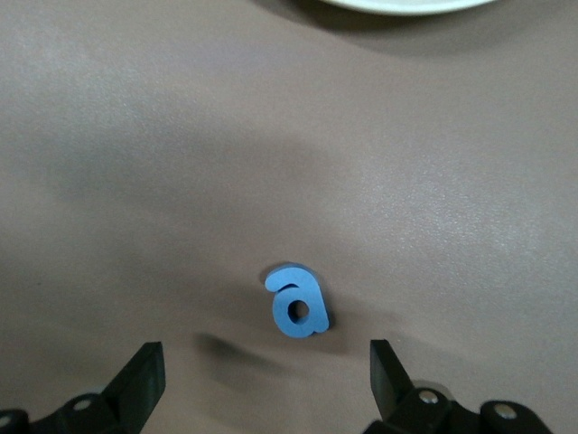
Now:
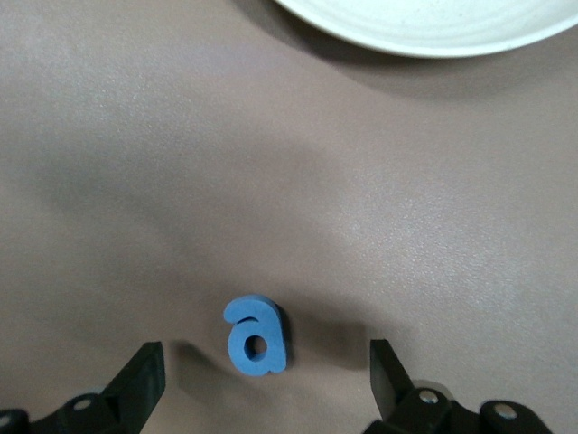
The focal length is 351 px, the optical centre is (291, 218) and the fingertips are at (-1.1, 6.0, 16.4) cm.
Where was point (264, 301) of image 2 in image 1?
[302, 268]
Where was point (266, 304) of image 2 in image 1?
[304, 270]
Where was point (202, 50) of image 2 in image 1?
[212, 38]
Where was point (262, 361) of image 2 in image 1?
[305, 323]
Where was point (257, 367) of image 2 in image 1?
[302, 329]
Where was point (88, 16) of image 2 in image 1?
[100, 21]
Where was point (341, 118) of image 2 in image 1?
[353, 86]
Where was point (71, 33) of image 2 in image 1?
[87, 39]
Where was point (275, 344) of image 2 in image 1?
[316, 306]
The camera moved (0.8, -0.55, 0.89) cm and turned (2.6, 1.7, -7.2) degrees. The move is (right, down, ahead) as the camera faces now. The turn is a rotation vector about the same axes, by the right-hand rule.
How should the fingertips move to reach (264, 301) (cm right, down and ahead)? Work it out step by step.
In image 1: (302, 268)
Lens distortion: small
Corrected for the turn = (302, 268) rotated by (-2.6, -1.7, 7.2) degrees = (284, 285)
Shift in x = 284 − 264 = 20 px
Pixels from centre = 284 − 291 = -7 px
Depth = (focal length × move right − pixels from centre × move ahead) / shift = (351 × 0.8 − (-7) × 0.89) / 20 = (280.8 − (-6.23)) / 20 = 287.03 / 20 = 14.4 cm
Right of the camera = (x − centre x) × depth / focal length = (264 − 291) × 14.4 / 351 = -1.1 cm
Down from the camera = (y − centre y) × depth / focal length = (301 − 218) × 14.4 / 351 = 3.4 cm
From the fingertips = (right, down, depth) − fingertips = (-1.1, 3.4, 14.4) − (-1.1, 6.0, 16.4) = (0.0, -2.6, -2.0) cm
Between the fingers? no
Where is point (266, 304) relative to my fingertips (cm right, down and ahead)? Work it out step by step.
In image 1: (304, 270)
Lens distortion: small
Corrected for the turn = (304, 270) rotated by (-2.6, -1.7, 7.2) degrees = (286, 287)
Shift in x = 286 − 266 = 20 px
Pixels from centre = 286 − 291 = -5 px
Depth = (focal length × move right − pixels from centre × move ahead) / shift = (351 × 0.8 − (-5) × 0.89) / 20 = (280.8 − (-4.45)) / 20 = 285.25 / 20 = 14.3 cm
Right of the camera = (x − centre x) × depth / focal length = (266 − 291) × 14.3 / 351 = -1.0 cm
Down from the camera = (y − centre y) × depth / focal length = (304 − 218) × 14.3 / 351 = 3.5 cm
From the fingertips = (right, down, depth) − fingertips = (-1.0, 3.5, 14.3) − (-1.1, 6.0, 16.4) = (0.1, -2.5, -2.1) cm
Between the fingers? no
